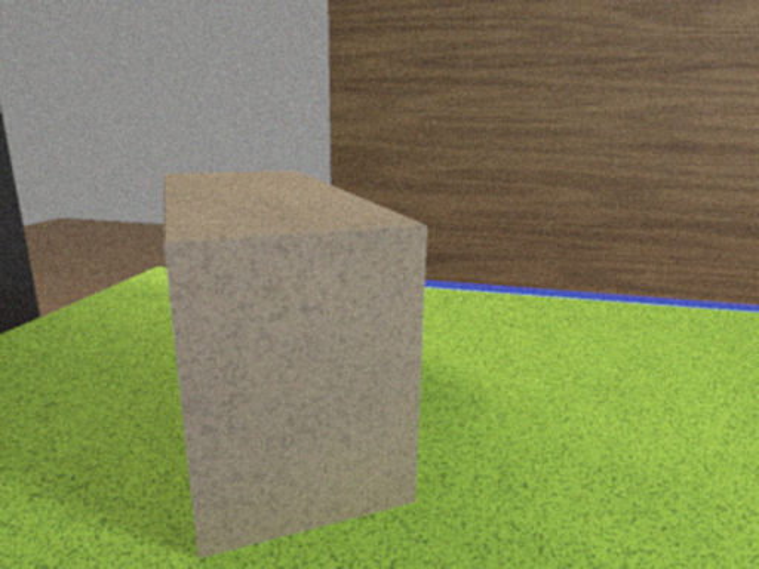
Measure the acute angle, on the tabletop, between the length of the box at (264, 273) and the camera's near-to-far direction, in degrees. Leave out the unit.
21

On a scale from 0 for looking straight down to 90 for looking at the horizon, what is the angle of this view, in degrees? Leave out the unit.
73

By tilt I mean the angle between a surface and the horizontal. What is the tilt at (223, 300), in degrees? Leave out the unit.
90

